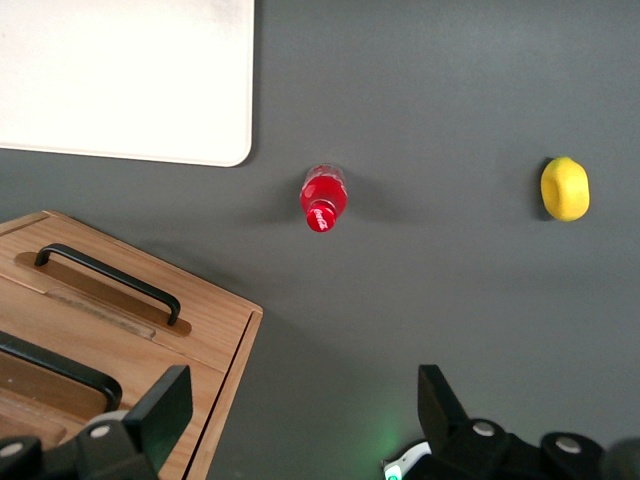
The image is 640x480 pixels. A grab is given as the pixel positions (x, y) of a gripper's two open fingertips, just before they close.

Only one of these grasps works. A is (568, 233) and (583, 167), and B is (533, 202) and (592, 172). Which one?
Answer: B

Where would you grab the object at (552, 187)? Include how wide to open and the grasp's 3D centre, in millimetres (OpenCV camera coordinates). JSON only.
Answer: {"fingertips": [[555, 221], [569, 154]], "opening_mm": 90, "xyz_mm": [313, -68, 503]}

